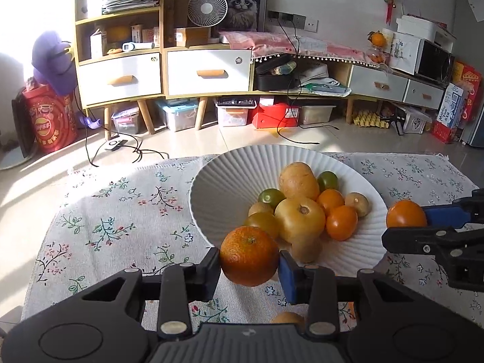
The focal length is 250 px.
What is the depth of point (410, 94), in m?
1.25
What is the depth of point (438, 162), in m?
0.45
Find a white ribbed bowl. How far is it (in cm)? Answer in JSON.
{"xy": [222, 202], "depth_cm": 25.3}
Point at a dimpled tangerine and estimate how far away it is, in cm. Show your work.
Position in the image: (250, 255)
Edges: (249, 226), (249, 286)
Apparent size = 286 − 226 = 60 px
Real size ≈ 3.4 cm
Distance = focal length × real size / apparent size = 250 × 3.4 / 60 = 14.2 cm
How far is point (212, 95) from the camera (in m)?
1.05
